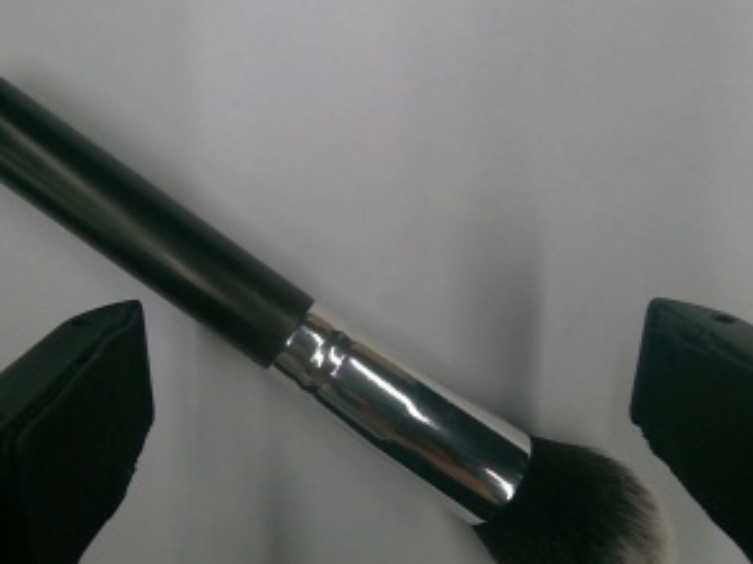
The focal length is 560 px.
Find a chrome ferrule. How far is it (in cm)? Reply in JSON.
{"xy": [446, 438], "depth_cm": 10.6}
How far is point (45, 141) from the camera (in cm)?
10.6
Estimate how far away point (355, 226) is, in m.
0.12
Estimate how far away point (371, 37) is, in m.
0.12
